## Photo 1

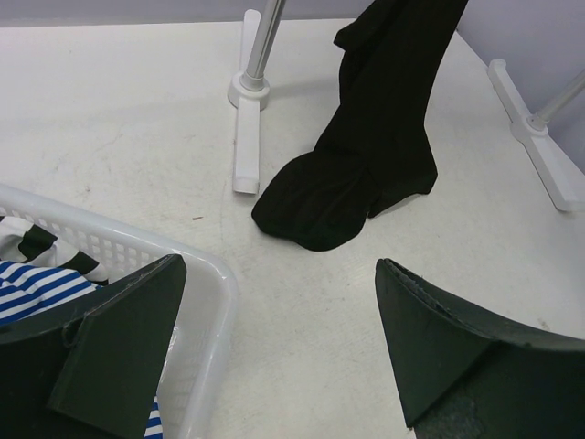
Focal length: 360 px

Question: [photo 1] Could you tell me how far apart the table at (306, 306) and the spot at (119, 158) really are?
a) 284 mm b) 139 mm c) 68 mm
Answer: a

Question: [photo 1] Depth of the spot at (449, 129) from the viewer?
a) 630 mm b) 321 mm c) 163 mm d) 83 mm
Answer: a

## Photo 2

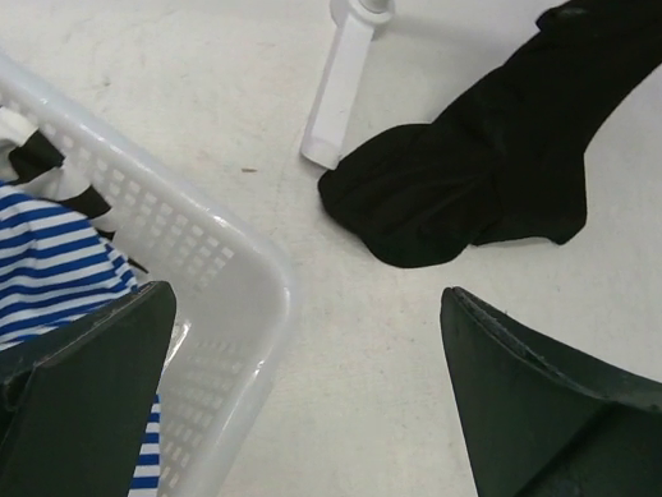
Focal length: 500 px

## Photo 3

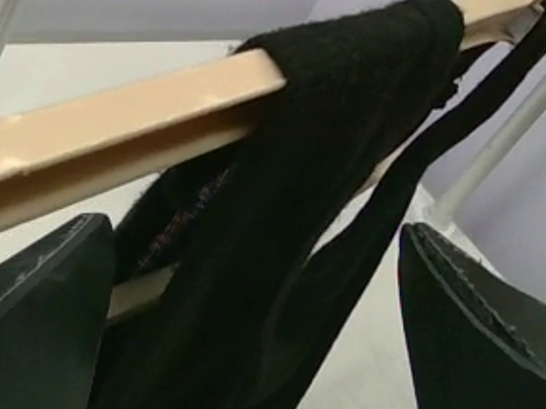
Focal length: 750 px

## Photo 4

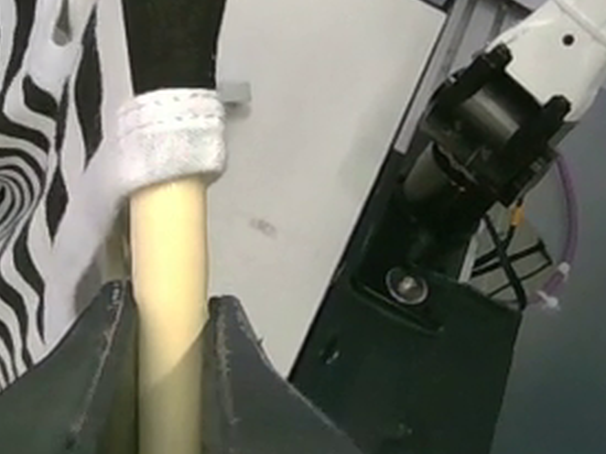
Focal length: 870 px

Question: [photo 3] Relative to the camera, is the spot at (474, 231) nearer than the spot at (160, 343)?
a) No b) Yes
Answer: a

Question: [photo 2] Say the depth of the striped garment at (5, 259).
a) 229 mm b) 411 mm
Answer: a

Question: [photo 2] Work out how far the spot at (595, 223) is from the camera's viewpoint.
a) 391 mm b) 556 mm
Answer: b

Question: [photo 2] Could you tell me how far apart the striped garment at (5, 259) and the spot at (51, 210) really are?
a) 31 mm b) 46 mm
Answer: a

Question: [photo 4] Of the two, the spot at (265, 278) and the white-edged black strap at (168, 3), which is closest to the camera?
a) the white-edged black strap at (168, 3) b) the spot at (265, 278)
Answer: a

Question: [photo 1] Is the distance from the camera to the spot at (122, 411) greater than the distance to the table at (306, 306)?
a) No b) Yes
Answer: a

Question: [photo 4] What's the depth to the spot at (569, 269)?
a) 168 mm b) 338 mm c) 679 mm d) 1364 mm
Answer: c

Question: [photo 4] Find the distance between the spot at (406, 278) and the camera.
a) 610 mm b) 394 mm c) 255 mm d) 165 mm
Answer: a

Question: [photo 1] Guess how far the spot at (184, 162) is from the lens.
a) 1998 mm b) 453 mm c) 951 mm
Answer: b

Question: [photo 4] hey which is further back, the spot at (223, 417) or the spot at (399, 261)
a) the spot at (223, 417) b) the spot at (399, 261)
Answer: b

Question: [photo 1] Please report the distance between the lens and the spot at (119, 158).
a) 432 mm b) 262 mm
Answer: a

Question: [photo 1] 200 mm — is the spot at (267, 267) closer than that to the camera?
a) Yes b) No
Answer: b

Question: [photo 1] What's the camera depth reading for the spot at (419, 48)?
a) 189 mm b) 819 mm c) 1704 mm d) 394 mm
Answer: d

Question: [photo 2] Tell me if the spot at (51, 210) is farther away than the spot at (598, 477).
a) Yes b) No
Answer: a

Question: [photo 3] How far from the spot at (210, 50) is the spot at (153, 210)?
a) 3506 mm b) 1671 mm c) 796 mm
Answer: c

